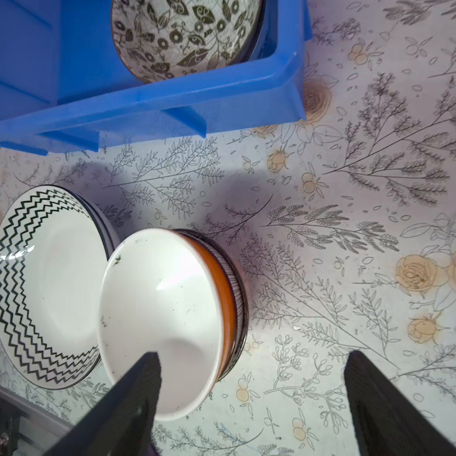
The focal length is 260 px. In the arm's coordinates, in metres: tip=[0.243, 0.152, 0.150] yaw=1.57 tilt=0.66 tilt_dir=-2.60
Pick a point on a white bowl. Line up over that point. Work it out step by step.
White bowl: at (165, 300)
Spot straight below the gripper: (309, 296)
Gap right in the image ≈ -0.118 m
Gap up in the image ≈ -0.002 m
Image right, in the arm's axes = (cos(yaw), sin(yaw)) = (cos(1.57), sin(1.57)) = (0.001, 1.000)
Image up, in the arm's axes = (-sin(yaw), cos(yaw)) = (-1.000, 0.001)
Move = gap right × image right + gap up × image up = -0.118 × (0.001, 1.000) + (-0.002) × (-1.000, 0.001) = (0.002, -0.118) m
Target = tip + move = (0.243, 0.152) + (0.002, -0.118) = (0.245, 0.034) m
Length of the move = √(0.002² + (-0.118)²) = 0.118 m
Lined up to begin with (within 0.02 m)? 0.118 ≥ 0.02, so no
